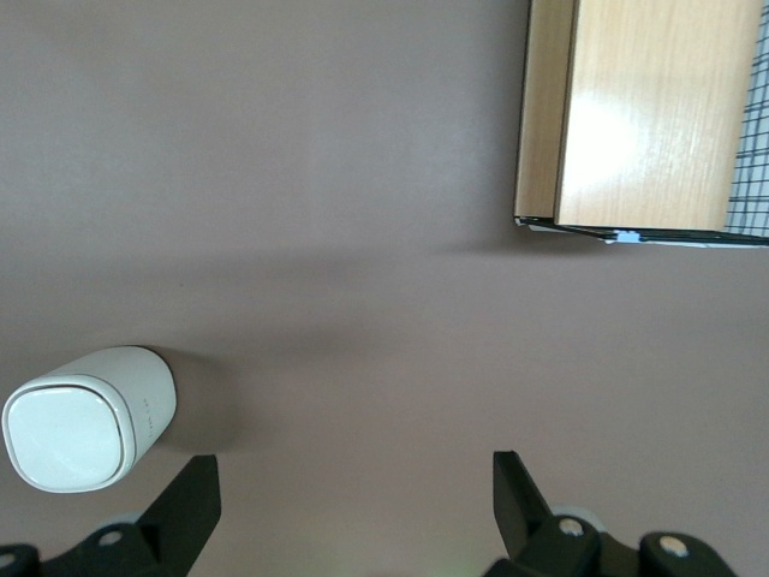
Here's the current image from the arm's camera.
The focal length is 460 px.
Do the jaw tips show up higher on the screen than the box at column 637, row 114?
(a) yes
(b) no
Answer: b
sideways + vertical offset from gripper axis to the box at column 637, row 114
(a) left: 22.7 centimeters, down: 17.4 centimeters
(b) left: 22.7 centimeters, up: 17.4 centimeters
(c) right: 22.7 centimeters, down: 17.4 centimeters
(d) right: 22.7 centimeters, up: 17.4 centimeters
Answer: d
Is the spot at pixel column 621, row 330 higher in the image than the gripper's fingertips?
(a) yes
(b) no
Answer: a
